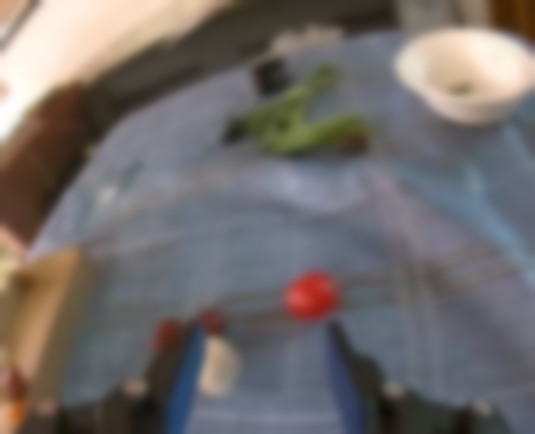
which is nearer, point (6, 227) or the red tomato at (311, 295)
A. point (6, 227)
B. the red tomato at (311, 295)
B

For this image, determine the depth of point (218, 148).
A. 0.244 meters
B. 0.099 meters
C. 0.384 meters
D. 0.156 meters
C

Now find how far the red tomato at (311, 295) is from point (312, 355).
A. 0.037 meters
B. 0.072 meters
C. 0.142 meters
A

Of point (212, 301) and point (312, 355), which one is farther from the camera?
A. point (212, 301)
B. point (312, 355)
A

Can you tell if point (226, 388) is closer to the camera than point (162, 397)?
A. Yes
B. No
B

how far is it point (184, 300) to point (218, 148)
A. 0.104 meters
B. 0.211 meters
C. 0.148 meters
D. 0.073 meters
B

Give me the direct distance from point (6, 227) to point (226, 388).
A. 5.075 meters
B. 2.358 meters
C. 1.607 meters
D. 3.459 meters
C

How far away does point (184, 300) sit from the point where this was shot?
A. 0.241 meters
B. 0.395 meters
A

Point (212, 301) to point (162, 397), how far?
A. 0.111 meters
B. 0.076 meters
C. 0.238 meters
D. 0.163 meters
D

